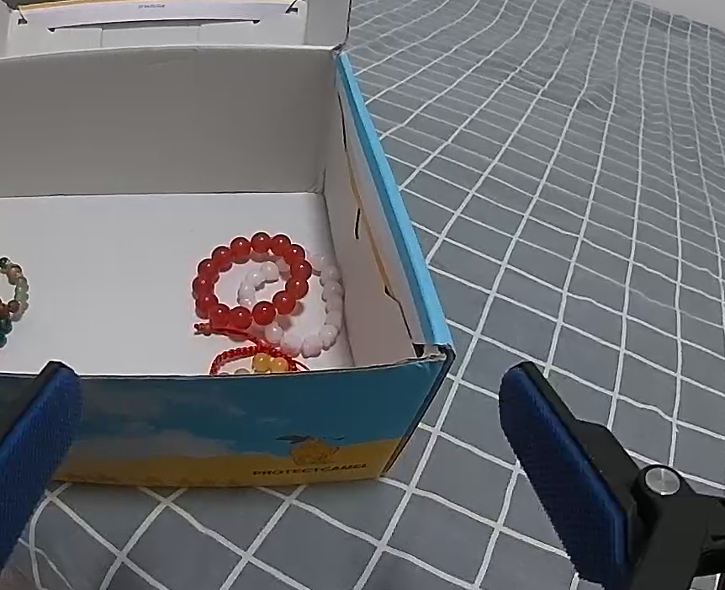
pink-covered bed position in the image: Not in view.
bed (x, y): x=620, y=200
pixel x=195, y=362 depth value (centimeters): 28.1
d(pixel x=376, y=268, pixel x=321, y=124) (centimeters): 15.3
